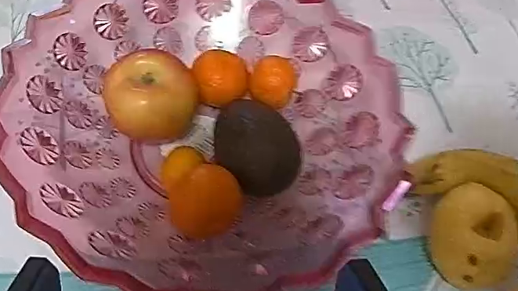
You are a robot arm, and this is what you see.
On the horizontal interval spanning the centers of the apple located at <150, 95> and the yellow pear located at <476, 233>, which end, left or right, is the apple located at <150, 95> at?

Left.

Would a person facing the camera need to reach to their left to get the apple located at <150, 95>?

No.

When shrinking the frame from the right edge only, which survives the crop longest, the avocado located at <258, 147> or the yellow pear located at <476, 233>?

The avocado.

